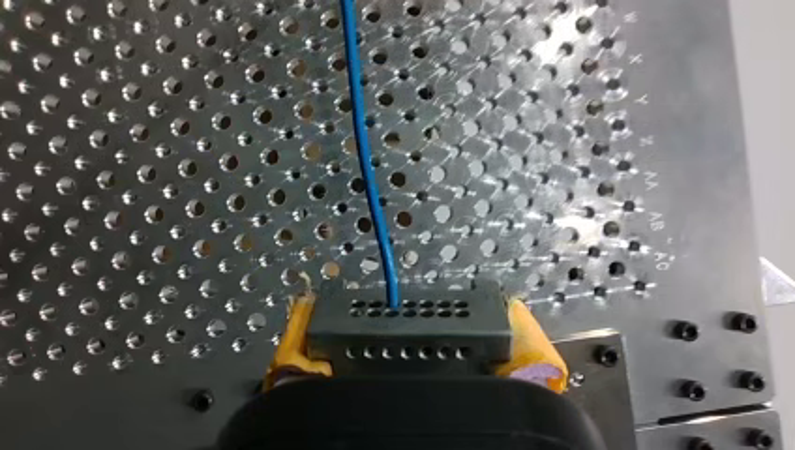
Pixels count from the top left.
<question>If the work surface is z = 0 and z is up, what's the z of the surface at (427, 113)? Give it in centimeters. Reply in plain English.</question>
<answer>Relative to the work surface, the height of the surface at (427, 113) is 0.0 centimetres.</answer>
